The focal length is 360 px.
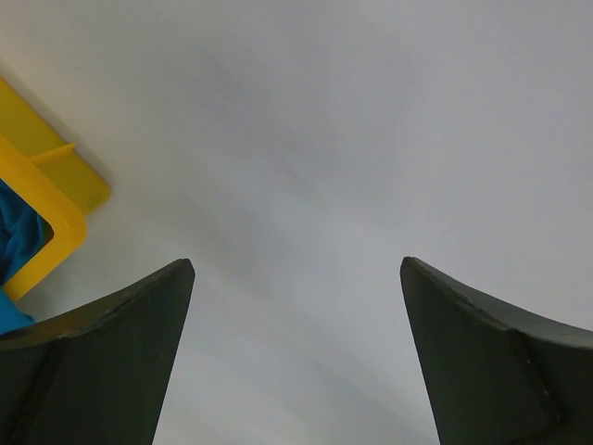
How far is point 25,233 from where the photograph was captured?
216 mm

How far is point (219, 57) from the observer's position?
19.6 centimetres

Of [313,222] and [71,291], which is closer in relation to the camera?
[313,222]

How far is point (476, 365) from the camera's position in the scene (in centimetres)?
8.8

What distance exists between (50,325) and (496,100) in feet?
0.694

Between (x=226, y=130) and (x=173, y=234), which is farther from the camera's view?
(x=173, y=234)

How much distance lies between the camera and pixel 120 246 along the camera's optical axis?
0.866 ft

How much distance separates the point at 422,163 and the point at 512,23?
0.078 metres

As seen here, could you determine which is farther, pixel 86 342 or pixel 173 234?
pixel 173 234

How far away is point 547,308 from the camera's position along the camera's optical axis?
24.3 cm

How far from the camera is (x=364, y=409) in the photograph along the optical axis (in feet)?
1.023

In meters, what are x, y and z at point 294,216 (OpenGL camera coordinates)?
(-0.004, 0.006, -0.235)

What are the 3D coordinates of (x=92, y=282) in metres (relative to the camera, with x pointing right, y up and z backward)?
(-0.164, -0.045, -0.283)

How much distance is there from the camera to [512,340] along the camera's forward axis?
73 mm

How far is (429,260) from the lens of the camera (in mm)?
237

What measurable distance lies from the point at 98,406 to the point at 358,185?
6.83 inches

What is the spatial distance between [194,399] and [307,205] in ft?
0.747

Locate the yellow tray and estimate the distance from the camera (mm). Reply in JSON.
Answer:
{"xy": [56, 213], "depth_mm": 187}
